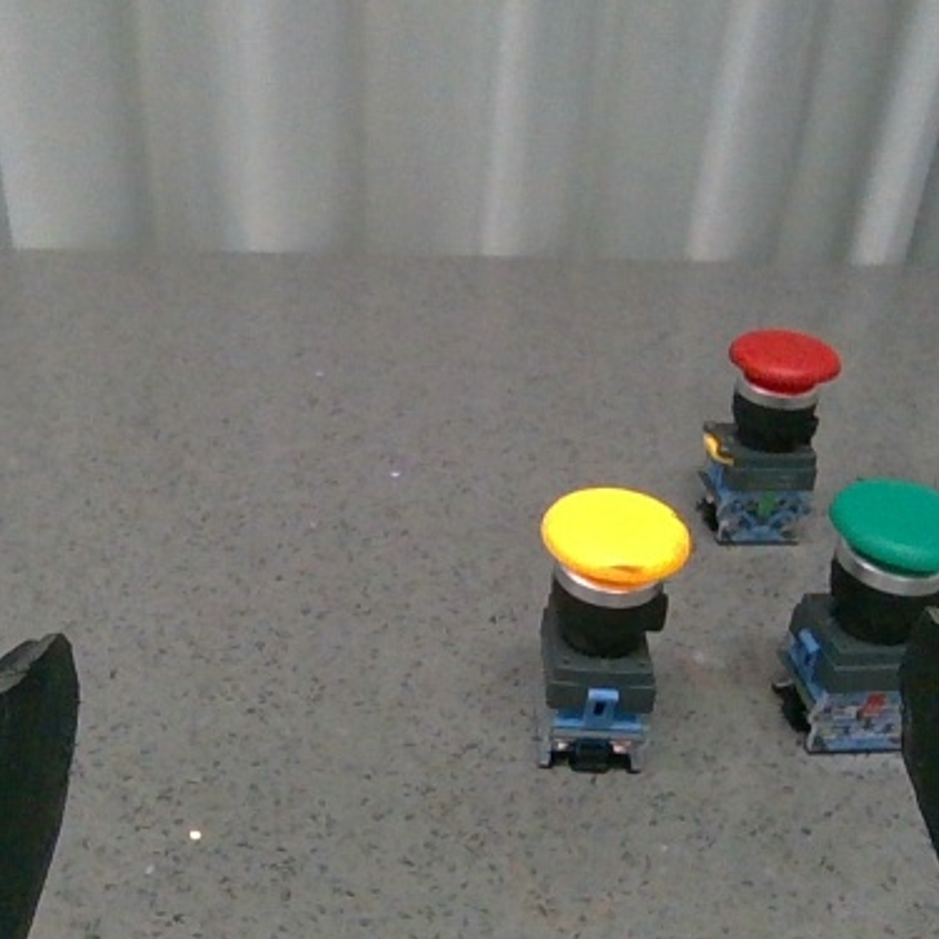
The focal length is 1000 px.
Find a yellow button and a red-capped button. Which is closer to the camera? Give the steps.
Yellow button: pixel (622, 539), depth ≈ 26.3 cm
Red-capped button: pixel (777, 359), depth ≈ 36.0 cm
Comparison: 26.3 < 36.0
Answer: yellow button
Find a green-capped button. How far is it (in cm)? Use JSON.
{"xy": [907, 527], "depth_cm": 27.2}
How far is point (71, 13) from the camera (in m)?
0.637
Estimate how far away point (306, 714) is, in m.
0.310
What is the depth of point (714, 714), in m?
0.313
